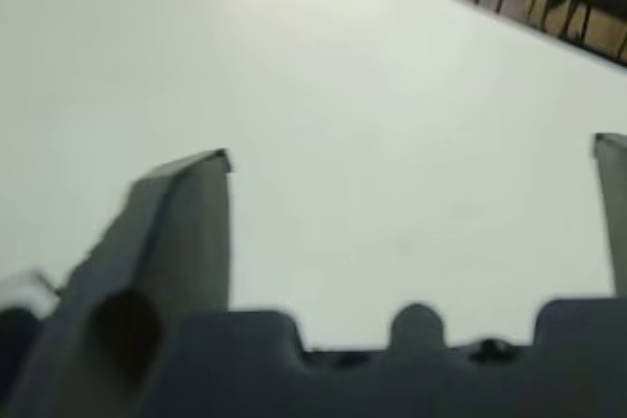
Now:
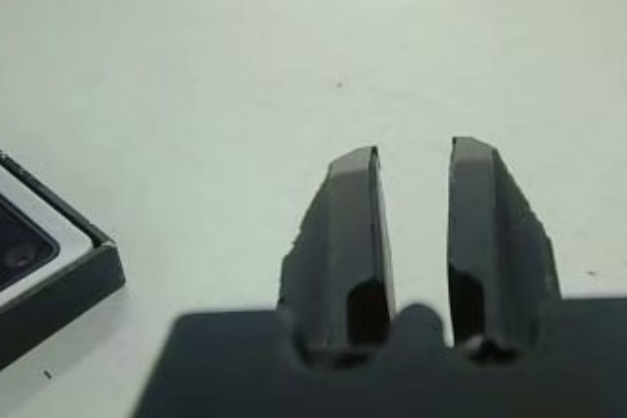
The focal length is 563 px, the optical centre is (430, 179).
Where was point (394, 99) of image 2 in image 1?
[457, 259]
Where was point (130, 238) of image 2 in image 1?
out of view
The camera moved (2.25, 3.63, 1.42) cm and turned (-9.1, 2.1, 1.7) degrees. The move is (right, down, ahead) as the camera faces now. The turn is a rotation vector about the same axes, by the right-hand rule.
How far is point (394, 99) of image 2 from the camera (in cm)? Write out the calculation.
Match in image 1: (457, 259)
Lens distortion: small
Without the rotation = (457, 259) rotated by (9.1, -2.1, -1.7) degrees = (437, 168)
Parallax in y = 168 - 99 = 69 px
Pixels from centre = 168 - 179 = -11 px
Depth = (focal length * move down - pixels from centre * move ahead) / parallax = (563 * 3.63 - (-11) * 1.42) / 69 = (2043.69 - (-15.62)) / 69 = 2059.31 / 69 = 29.8 cm
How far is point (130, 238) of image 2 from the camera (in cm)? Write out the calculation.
Match in image 1: out of view, so can't triangulate
Estimated depth ~ 20.3 cm
